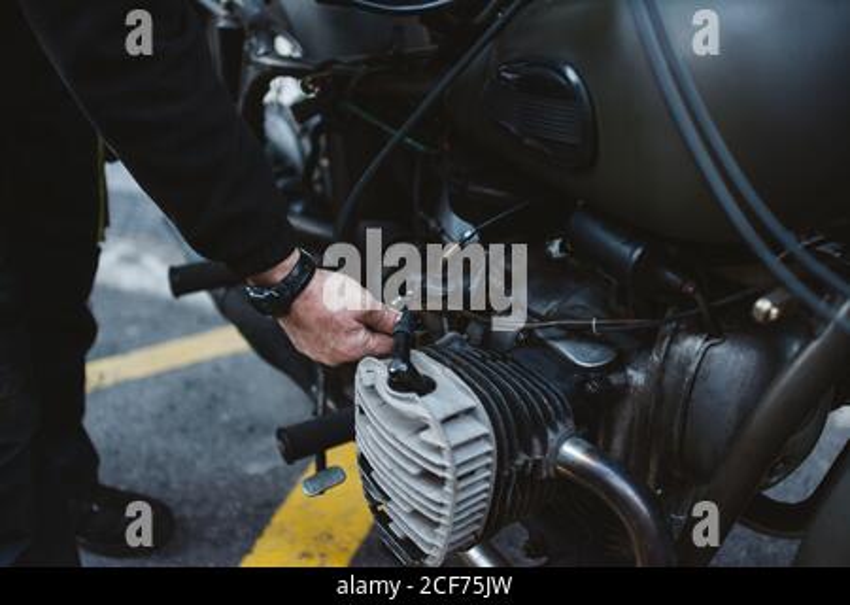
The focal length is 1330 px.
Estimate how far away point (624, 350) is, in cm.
150.8
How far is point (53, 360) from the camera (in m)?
1.980
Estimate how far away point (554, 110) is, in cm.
142.7
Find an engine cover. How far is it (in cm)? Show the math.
Location: (456, 449)
Edge pixels: (378, 526), (533, 373)
Size in pixels = √((533 - 378)² + (526 - 373)²) = 218 px
True size ≈ 23.5 cm
Depth = focal length × true size / size in pixels = 1330 × 23.5 / 218 = 143.4 cm
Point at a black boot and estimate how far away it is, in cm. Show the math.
Location: (121, 522)
Edge pixels: (76, 518), (172, 528)
Size in pixels = √((172 - 76)² + (528 - 518)²) = 97 px
True size ≈ 15.2 cm
Depth = focal length × true size / size in pixels = 1330 × 15.2 / 97 = 208.4 cm
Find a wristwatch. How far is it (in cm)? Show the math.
Location: (284, 290)
Edge pixels: (257, 311), (314, 263)
Size in pixels = √((314 - 257)² + (311 - 263)²) = 75 px
True size ≈ 8.4 cm
Depth = focal length × true size / size in pixels = 1330 × 8.4 / 75 = 149.0 cm
